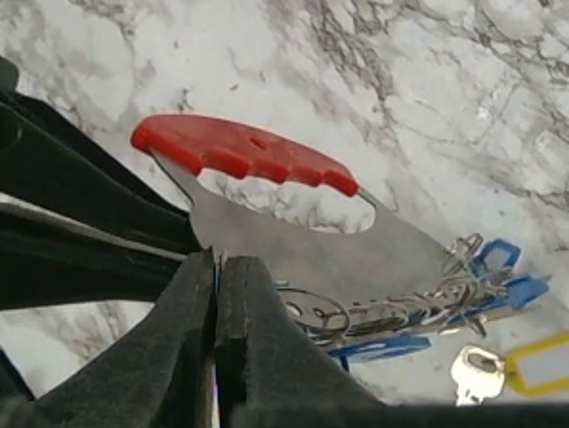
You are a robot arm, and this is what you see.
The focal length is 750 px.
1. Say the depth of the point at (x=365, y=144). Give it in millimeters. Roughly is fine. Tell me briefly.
Roughly 408 millimeters from the viewpoint.
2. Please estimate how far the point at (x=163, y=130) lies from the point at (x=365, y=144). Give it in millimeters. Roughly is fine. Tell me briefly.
Roughly 239 millimeters.
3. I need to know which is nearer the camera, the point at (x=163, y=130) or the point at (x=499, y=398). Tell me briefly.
The point at (x=163, y=130) sits closer.
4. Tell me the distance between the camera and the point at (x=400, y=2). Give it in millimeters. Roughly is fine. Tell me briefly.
It's about 408 millimeters away.
